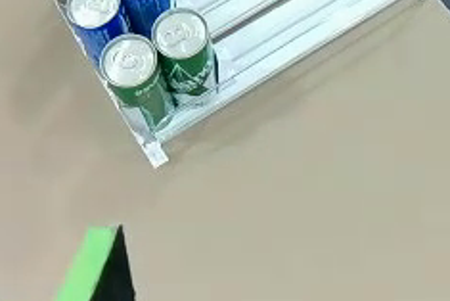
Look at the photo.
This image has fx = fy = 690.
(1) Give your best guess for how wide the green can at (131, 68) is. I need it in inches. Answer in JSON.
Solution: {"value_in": 1.8}
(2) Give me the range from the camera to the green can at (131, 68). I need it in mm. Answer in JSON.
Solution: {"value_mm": 597}
